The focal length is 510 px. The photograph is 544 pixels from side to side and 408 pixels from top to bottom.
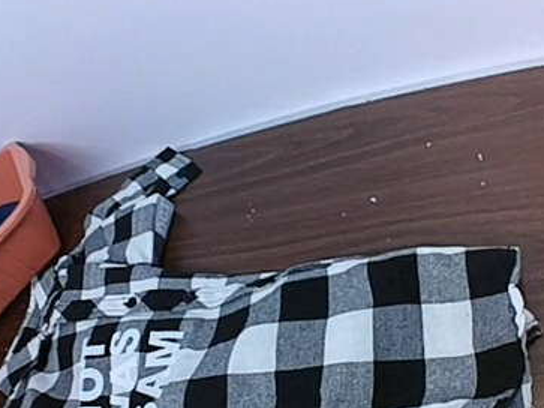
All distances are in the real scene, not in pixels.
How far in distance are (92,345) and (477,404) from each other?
1.198 ft

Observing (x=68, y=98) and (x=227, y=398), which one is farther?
(x=68, y=98)

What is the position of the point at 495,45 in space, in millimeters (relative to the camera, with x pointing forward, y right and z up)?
(536, 255, 190)

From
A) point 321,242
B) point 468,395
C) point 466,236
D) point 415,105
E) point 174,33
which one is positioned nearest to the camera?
point 468,395

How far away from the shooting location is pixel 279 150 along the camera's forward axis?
1.975 ft

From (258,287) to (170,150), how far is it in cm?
32.8

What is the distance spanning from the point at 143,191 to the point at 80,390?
10.91 inches

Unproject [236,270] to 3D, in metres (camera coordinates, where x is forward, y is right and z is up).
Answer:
(0.503, -0.036, -0.066)

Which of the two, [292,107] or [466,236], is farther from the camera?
[292,107]

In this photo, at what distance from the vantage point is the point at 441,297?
34.9 cm

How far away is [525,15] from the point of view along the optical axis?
499 millimetres

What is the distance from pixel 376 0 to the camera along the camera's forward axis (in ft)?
1.734

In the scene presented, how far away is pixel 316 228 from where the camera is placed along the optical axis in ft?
1.616

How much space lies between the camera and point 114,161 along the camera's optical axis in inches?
30.76

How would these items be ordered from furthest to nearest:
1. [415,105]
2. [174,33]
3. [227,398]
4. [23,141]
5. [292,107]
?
1. [23,141]
2. [292,107]
3. [174,33]
4. [415,105]
5. [227,398]

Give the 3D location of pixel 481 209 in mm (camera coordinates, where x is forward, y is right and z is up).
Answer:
(421, 183, -2)

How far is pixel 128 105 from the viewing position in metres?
0.696

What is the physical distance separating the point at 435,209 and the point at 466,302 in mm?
123

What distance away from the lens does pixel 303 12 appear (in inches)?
21.92

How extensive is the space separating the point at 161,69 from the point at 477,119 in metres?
0.396

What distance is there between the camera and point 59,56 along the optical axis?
64.8 cm

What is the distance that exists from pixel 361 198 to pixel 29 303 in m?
0.470

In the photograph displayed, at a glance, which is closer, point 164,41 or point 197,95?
point 164,41
